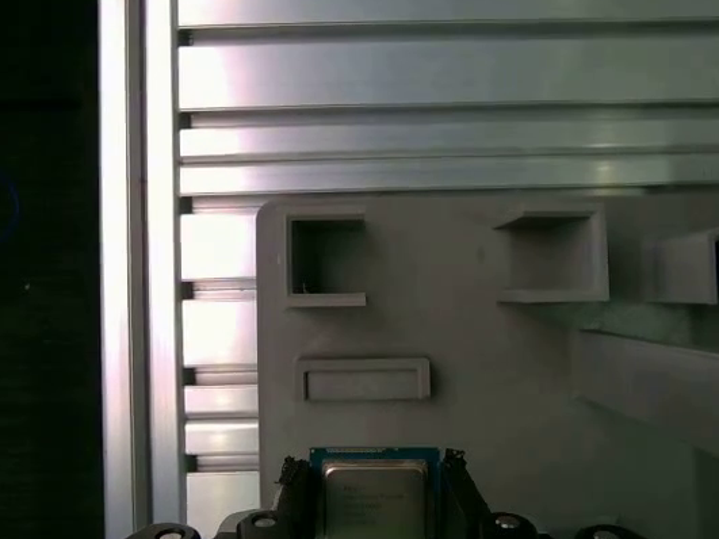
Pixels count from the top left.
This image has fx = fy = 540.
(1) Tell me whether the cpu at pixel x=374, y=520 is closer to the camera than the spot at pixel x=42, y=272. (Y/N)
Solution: Y
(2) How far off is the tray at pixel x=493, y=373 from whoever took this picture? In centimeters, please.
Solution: Approximately 24.4cm
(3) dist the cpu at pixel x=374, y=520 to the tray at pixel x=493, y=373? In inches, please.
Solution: Approximately 4.6in
